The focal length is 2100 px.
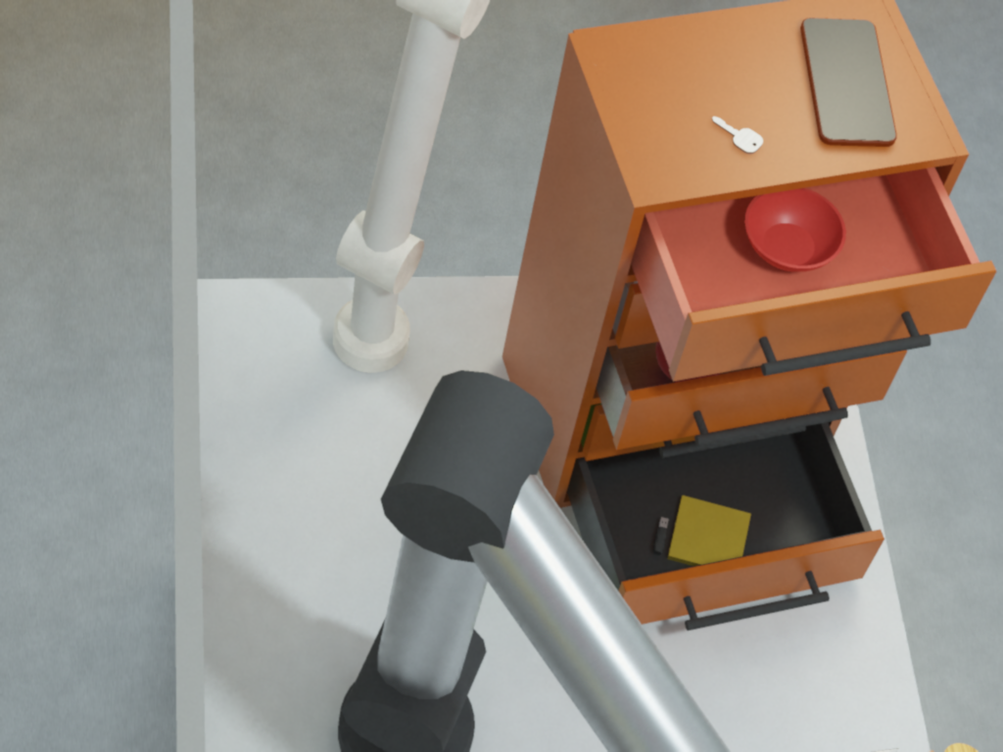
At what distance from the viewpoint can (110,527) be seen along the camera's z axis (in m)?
2.92

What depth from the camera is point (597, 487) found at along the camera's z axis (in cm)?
224.8

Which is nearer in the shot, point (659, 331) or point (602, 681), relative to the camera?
point (602, 681)

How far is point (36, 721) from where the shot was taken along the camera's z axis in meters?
2.76

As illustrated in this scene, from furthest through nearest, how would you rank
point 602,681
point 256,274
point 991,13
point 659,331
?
point 991,13 > point 256,274 > point 659,331 > point 602,681

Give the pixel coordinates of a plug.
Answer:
(660, 537)

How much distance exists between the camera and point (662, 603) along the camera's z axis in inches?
84.07

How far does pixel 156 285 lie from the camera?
10.330 ft

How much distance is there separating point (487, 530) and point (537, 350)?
621 millimetres

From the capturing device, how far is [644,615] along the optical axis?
7.050 feet

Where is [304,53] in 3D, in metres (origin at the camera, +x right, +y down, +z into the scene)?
(-0.322, -0.526, 3.424)

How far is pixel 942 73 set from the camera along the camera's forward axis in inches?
140.04

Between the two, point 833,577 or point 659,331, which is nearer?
point 659,331

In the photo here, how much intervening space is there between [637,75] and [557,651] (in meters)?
0.55

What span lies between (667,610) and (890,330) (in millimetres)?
444

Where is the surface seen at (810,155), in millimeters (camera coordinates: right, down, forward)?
(272, -194, 1847)

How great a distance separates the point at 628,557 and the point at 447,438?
65.7cm

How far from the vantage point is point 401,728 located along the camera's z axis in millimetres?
1939

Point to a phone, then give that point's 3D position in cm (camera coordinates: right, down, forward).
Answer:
(847, 82), at (31.1, -26.4, 188.7)
